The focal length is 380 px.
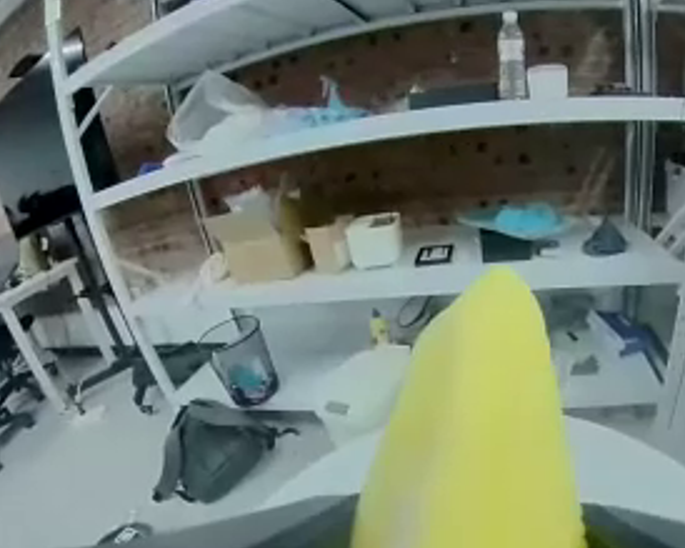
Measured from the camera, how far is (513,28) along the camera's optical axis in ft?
2.497

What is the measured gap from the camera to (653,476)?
23.2cm

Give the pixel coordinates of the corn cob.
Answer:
(471, 536)

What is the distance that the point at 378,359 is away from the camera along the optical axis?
1056 mm

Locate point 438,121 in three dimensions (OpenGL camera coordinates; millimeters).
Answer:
(202, 353, -823)

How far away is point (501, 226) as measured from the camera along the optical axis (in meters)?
0.925

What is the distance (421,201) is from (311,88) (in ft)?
2.131

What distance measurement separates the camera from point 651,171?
1.025 meters

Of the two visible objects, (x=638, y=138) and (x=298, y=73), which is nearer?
(x=638, y=138)

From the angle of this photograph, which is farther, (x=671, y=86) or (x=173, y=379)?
(x=173, y=379)

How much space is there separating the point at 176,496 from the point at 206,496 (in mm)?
200

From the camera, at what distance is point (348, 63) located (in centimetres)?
145.1

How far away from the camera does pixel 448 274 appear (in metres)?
0.977

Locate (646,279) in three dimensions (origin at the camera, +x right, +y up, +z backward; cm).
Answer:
(74.1, 0.5, -73.2)

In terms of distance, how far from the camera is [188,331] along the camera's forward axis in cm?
227.4

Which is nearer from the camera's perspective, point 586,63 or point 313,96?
point 586,63

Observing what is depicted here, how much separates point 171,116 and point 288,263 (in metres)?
1.103

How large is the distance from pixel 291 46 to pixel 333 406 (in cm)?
132.3
